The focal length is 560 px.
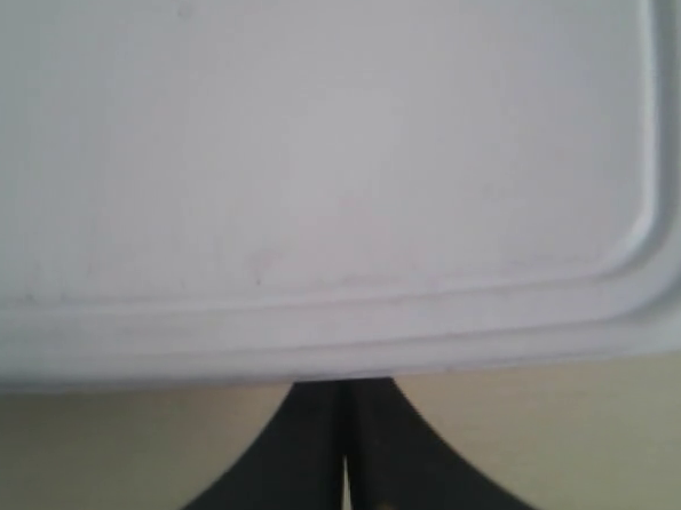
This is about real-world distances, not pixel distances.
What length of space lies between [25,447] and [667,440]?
18.3 centimetres

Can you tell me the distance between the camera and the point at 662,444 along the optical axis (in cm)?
15.4

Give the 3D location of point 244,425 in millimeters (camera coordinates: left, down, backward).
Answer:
(28, 50, -167)

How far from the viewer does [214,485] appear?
71 millimetres

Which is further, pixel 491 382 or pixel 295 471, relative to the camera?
pixel 491 382

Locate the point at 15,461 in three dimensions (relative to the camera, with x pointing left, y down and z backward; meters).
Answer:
(0.098, 0.062, -0.174)

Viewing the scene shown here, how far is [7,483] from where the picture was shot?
0.571ft

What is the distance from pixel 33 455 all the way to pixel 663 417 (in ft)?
0.590

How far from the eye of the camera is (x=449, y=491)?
0.068 m

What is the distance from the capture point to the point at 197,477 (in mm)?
169

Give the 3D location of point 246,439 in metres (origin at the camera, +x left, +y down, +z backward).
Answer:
(0.027, 0.054, -0.167)

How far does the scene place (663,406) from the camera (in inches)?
6.06

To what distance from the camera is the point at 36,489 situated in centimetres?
17.3

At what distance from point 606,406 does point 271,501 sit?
120 mm

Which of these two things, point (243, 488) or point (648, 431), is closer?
point (243, 488)

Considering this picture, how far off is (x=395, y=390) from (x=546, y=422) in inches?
3.15

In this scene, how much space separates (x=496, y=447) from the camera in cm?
15.9

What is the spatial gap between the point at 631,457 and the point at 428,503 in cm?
11.5

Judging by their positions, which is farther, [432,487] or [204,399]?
[204,399]

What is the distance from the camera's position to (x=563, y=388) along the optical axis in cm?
15.7
